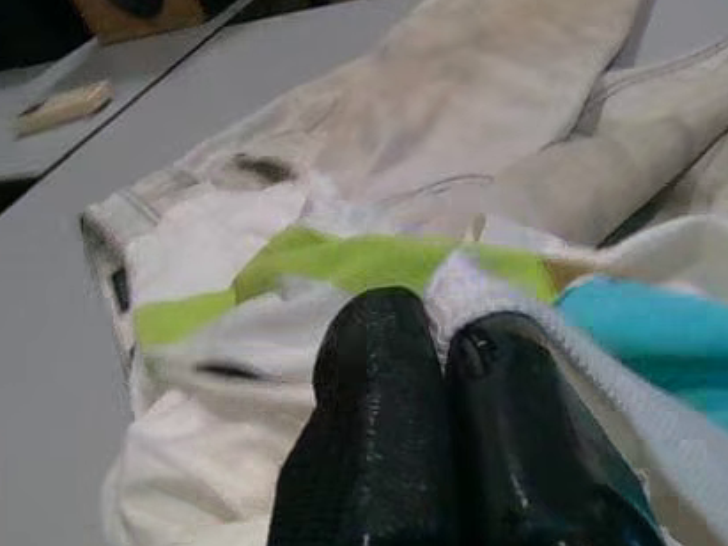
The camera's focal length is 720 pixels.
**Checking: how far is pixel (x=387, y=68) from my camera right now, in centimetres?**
Roughly 51.8 centimetres.

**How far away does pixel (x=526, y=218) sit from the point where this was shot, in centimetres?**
Estimated at 29.6 centimetres.

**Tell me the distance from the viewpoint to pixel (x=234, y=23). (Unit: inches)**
36.2 inches or so.

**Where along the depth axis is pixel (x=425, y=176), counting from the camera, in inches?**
16.0 inches.

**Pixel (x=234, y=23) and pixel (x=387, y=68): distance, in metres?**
About 0.472 metres.

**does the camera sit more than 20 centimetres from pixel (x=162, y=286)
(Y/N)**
Y.

